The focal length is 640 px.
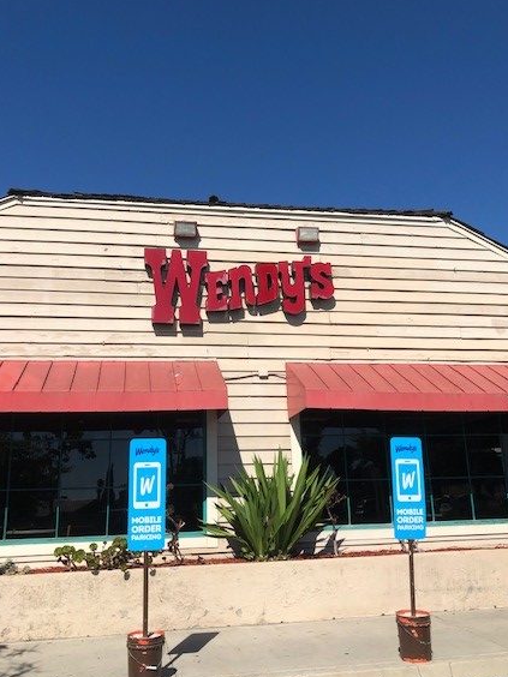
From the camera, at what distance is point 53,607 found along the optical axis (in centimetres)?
764

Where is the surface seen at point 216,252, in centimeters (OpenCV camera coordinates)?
(-63, -145, 1085)

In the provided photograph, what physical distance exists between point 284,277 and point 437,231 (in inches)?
128

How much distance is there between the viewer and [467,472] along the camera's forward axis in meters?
10.9

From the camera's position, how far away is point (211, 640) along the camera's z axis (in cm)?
736

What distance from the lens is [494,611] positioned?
28.0 feet

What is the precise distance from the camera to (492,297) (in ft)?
38.1

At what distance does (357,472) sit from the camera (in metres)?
10.5

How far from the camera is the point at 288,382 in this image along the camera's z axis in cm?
1025

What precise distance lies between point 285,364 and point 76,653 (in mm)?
5283

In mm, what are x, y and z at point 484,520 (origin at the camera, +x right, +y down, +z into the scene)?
(3842, 3030, 10631)

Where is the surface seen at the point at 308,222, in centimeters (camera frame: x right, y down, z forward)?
(97, -207, 1142)

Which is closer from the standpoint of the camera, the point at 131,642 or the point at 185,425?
the point at 131,642

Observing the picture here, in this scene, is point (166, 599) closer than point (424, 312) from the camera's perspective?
Yes

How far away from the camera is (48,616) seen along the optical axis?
7.63m

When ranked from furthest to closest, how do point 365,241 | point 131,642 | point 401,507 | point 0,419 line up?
point 365,241 → point 0,419 → point 401,507 → point 131,642

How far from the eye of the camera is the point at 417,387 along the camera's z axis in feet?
32.2

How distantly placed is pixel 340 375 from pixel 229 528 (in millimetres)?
2899

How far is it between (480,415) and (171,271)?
589 cm

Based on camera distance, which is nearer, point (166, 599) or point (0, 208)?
point (166, 599)

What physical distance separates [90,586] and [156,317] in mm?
4194

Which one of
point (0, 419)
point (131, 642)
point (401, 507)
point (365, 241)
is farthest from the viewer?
point (365, 241)

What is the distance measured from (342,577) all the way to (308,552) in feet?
4.90
